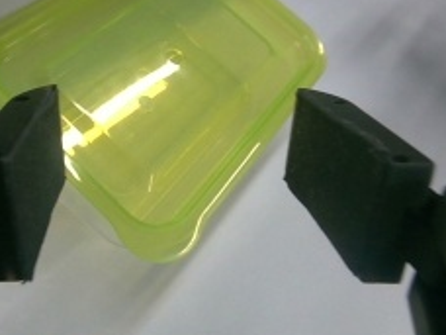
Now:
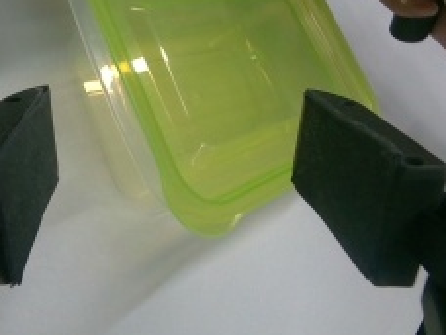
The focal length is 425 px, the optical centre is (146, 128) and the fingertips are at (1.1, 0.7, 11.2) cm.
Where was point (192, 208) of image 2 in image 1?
[153, 238]
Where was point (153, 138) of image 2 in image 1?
[87, 187]
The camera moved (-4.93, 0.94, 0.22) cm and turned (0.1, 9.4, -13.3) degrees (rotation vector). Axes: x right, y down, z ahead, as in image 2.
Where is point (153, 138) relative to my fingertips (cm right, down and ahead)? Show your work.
In image 1: (87, 187)
Lens distortion: small
Without the rotation = (87, 187) rotated by (-0.1, -9.4, 13.3) degrees = (1, 166)
Shift in x = 1 - 153 = -152 px
Pixels from centre = 1 - 146 = -145 px
Depth = (focal length * move right - pixels from centre * move ahead) / shift = (425 * (-4.93) - (-145) * 0.22) / (-152) = (-2095.25 - (-31.9)) / (-152) = -2063.35 / (-152) = 13.6 cm
Right of the camera = (x - centre x) * depth / focal length = (153 - 146) * 13.6 / 425 = 0.2 cm
Down from the camera = (y - centre y) * depth / focal length = (138 - 128) * 13.6 / 425 = 0.3 cm
Offset = (right, down, depth) - fingertips = (0.2, 0.3, 13.6) - (1.1, 0.7, 11.2) = (-0.9, -0.4, 2.4) cm
Between the fingers? no
